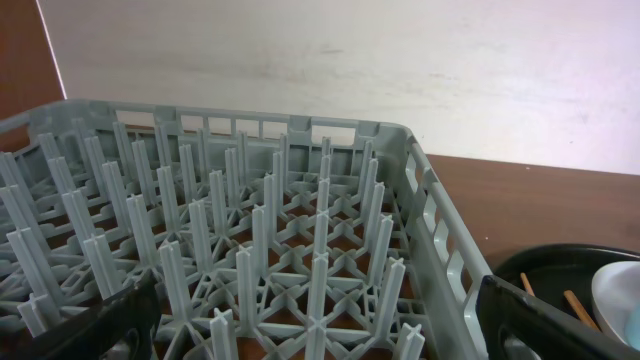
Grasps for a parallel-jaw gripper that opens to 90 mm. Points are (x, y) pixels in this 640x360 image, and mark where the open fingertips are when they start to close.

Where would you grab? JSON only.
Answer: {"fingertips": [[200, 201], [234, 199]]}

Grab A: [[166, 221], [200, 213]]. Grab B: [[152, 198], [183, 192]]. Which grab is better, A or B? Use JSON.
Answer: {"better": "B", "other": "misses"}

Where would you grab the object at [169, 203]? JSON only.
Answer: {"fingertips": [[143, 202], [191, 188]]}

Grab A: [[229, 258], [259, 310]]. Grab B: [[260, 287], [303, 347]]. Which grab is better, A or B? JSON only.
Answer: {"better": "A", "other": "misses"}

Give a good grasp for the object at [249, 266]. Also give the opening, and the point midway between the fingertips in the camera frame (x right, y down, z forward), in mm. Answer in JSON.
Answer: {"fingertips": [[223, 283], [269, 280]], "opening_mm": 33, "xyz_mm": [-55, 75, 240]}

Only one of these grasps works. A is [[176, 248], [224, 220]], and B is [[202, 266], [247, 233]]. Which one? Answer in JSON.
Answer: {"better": "A", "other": "misses"}

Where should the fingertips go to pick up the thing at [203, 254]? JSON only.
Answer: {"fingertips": [[185, 237], [212, 226]]}

